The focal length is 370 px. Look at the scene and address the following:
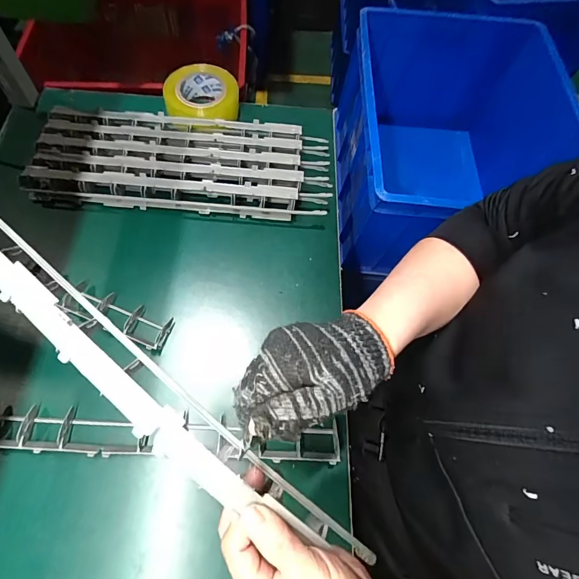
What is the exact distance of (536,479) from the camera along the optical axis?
211 millimetres

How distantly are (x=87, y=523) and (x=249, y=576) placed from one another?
288 millimetres

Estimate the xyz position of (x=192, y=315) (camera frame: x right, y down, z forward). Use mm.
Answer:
(-144, 37, 534)

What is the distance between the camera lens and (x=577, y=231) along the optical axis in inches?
9.29

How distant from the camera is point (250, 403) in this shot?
253 mm

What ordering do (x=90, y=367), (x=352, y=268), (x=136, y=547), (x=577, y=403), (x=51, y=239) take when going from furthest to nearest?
(x=352, y=268) > (x=51, y=239) > (x=136, y=547) > (x=90, y=367) > (x=577, y=403)

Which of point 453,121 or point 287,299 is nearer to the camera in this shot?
point 287,299

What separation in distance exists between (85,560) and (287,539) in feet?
1.017

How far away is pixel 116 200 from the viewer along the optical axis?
53.5cm

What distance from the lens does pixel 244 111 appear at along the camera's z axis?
665mm

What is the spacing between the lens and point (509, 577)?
0.716ft

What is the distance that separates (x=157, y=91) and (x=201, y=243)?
827 mm

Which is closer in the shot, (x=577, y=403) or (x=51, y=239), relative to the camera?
(x=577, y=403)

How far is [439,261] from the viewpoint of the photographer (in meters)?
0.336

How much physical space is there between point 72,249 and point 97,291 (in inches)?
3.50

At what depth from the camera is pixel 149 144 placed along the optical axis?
55.1cm

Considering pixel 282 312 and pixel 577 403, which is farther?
pixel 282 312

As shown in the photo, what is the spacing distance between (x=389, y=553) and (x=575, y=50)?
1313mm

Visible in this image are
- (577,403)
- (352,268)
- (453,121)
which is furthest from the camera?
(453,121)

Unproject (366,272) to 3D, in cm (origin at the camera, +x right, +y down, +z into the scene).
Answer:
(17.4, -4.4, 87.7)

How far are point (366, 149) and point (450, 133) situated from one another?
1.685ft

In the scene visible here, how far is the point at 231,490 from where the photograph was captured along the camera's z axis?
0.795 ft

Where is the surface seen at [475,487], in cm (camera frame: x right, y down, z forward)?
(10.7, 11.4, 23.8)
